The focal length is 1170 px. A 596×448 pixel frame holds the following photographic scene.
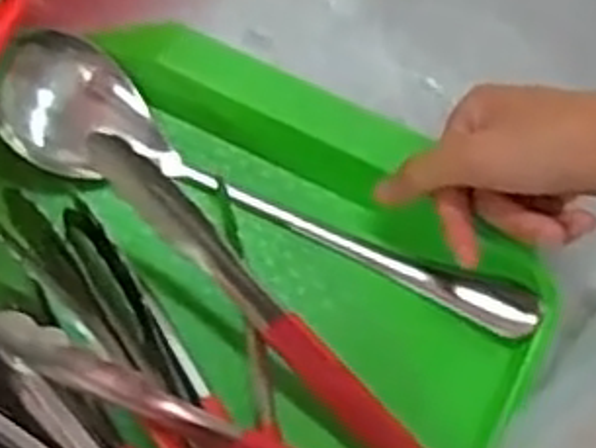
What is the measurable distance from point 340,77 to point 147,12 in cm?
10.9

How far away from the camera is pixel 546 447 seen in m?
0.476

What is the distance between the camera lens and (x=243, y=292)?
0.543 meters

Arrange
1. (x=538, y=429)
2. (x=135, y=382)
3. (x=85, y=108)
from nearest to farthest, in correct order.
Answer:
(x=135, y=382) < (x=538, y=429) < (x=85, y=108)

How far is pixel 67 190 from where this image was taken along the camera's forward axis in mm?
570

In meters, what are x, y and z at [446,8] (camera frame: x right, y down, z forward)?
(0.080, -0.117, 0.651)

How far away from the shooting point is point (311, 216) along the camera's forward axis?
1.960 ft

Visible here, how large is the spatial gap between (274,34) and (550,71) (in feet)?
0.485

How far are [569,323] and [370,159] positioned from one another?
0.393 feet

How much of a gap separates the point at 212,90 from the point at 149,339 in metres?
0.134

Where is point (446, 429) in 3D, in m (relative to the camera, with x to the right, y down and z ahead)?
(0.070, 0.098, 0.579)

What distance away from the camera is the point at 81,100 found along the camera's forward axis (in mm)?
556

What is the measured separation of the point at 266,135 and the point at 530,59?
0.157 m

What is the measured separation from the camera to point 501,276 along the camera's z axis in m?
0.595

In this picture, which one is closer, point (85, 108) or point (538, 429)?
point (538, 429)

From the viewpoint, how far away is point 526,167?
523mm

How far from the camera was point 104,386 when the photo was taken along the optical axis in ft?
1.487

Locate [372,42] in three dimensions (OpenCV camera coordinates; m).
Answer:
(0.039, -0.097, 0.633)

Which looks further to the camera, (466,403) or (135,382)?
(466,403)

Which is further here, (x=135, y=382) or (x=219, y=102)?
(x=219, y=102)

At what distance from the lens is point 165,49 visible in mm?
585

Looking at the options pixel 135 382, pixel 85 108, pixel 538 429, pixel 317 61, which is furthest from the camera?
pixel 317 61

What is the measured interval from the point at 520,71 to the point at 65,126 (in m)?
0.249
